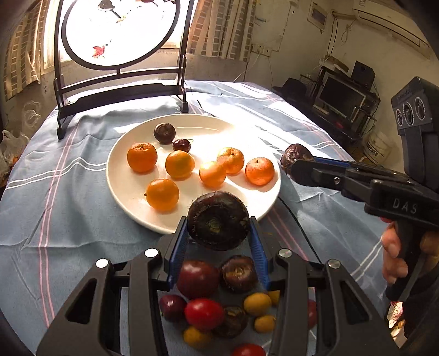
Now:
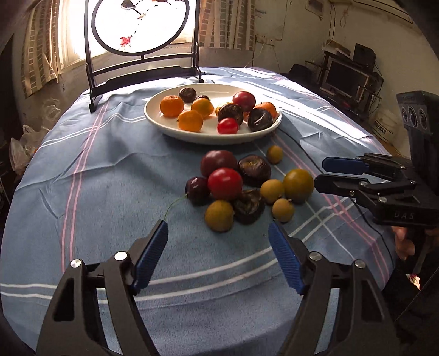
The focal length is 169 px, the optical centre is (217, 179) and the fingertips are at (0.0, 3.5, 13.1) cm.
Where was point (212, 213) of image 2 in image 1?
[191, 339]
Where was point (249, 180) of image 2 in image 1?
[234, 291]
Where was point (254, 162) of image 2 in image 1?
[241, 270]
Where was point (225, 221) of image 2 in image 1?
[204, 345]
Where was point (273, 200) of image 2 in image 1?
[257, 315]
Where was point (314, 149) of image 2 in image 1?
[312, 222]
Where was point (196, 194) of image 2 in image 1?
[172, 315]
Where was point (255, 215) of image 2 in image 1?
[236, 334]
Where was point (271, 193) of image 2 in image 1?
[256, 310]
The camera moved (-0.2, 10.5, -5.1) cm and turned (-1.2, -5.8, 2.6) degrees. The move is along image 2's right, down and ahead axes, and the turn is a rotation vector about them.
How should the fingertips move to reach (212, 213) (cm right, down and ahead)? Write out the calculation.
In image 1: (191, 339)
Lens distortion: too large to triangulate
Depth ~ 14.8 cm
Right of the camera = (x - centre x) * depth / focal length = (212 - 217) * 14.8 / 169 = -0.4 cm
Down from the camera = (y - centre y) * depth / focal length = (213 - 179) * 14.8 / 169 = 3.0 cm
Offset = (right, down, depth) - fingertips = (-0.4, 3.0, 14.8) - (0.0, 3.5, 13.1) = (-0.4, -0.5, 1.7) cm
Is that point where the fingertips would close? no
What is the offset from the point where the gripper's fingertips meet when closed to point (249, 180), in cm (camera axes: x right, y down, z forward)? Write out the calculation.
In image 1: (234, 291)
Lens distortion: too large to triangulate
Depth ~ 19.0 cm
Right of the camera = (x - centre x) * depth / focal length = (249 - 217) * 19.0 / 169 = 3.6 cm
Down from the camera = (y - centre y) * depth / focal length = (180 - 179) * 19.0 / 169 = 0.1 cm
Offset = (right, down, depth) - fingertips = (3.6, 0.1, 19.0) - (0.0, 3.5, 13.1) = (3.6, -3.4, 5.9) cm
Is that point where the fingertips would close? no
